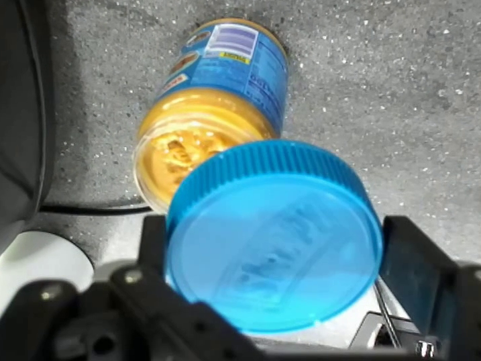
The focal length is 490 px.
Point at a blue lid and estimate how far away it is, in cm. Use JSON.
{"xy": [275, 245], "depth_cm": 15.7}
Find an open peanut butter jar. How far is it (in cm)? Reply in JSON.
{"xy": [231, 77], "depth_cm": 24.3}
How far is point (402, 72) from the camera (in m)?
0.307
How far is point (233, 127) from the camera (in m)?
0.222
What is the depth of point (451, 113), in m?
0.318
